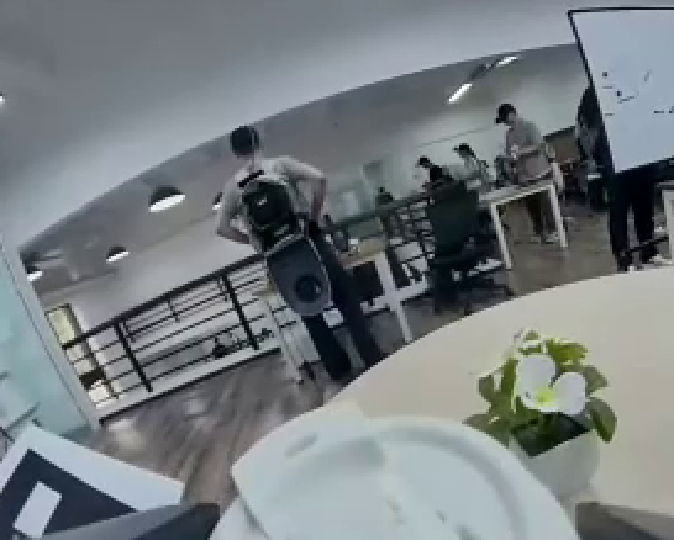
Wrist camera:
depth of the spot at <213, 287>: 3860 mm
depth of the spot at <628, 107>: 1491 mm
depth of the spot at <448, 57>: 3001 mm
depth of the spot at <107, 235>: 4042 mm
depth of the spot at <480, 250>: 2843 mm
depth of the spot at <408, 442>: 85 mm
